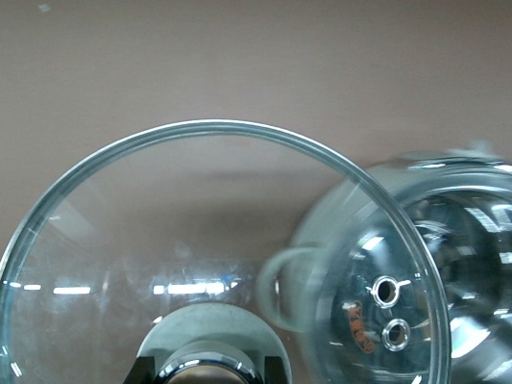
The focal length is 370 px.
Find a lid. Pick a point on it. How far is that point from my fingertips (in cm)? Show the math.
Where the fingertips would meet: pixel (208, 376), depth ≈ 16.4 cm
Lid: pixel (178, 218), depth ≈ 38.5 cm
Forward = object depth - fingertip depth = 38.5 - 16.4 = 22.1 cm
Right of the fingertips ≈ -4.5 cm
Down from the fingertips ≈ -7.9 cm
Distance = √(forward² + right² + down²) = √(22.1² + (-4.5)² + (-7.9)²) = 23.9 cm
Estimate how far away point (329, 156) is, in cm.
18.9
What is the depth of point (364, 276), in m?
0.269
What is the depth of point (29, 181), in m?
0.406
